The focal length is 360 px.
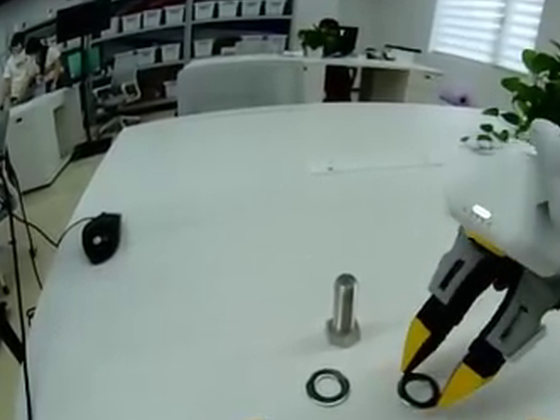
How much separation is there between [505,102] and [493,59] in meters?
0.52

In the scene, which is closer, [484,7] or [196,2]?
[484,7]

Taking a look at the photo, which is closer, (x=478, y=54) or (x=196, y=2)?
(x=478, y=54)

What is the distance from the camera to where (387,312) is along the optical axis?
33.8cm

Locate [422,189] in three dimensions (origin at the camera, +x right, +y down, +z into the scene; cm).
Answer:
(24.8, -4.0, 59.4)

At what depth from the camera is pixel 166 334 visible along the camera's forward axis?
0.33 m

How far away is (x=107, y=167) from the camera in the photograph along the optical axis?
2.565 feet

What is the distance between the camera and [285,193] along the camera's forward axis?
0.59 m

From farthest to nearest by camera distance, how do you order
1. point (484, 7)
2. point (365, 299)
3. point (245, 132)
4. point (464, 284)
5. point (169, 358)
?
point (484, 7) → point (245, 132) → point (365, 299) → point (169, 358) → point (464, 284)

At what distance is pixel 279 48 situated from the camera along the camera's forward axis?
14.744ft

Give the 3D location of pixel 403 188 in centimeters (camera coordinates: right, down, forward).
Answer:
(21.5, -4.2, 60.0)

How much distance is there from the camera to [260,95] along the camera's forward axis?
46.67 inches

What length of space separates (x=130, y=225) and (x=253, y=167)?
26.6 centimetres

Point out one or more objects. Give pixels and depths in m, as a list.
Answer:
- loose washer [326, 387]: 0.267 m
- black mouse [100, 236]: 0.451 m

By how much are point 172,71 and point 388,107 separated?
12.908 ft

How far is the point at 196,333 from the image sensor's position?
0.33 meters

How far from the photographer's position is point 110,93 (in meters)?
3.98

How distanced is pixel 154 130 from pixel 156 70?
389.4 cm
